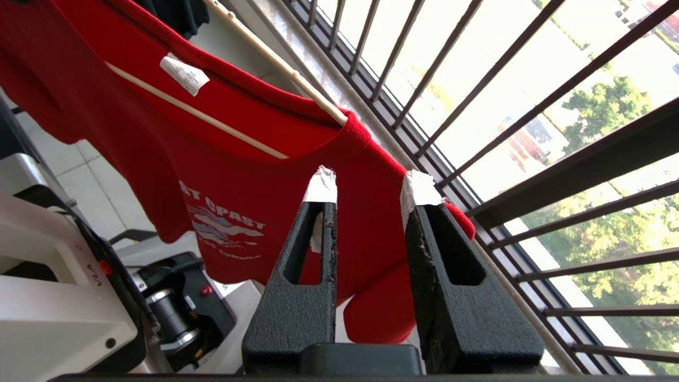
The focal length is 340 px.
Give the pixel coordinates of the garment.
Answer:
(158, 148)

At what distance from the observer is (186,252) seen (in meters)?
1.051

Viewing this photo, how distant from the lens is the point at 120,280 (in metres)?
0.470

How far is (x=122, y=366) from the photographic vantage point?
1.303ft
